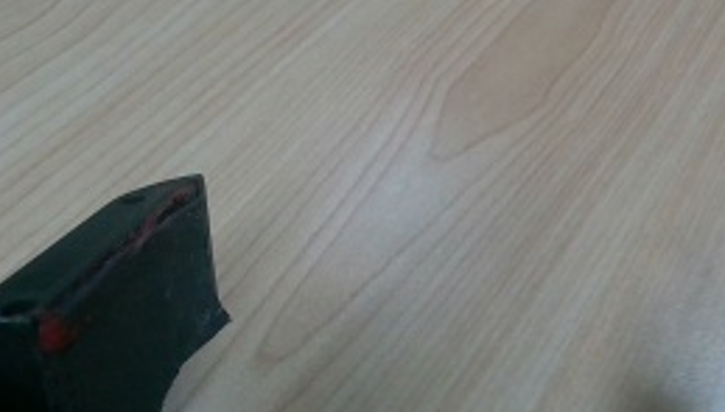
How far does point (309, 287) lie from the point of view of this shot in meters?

0.128 meters

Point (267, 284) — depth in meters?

0.129 meters

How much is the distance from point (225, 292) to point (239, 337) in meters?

0.011 meters

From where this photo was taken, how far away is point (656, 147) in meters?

0.138 meters

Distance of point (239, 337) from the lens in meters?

0.123 meters

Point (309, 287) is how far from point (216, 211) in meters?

0.030 meters

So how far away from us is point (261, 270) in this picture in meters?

0.132 meters

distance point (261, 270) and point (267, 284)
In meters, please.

0.004 meters

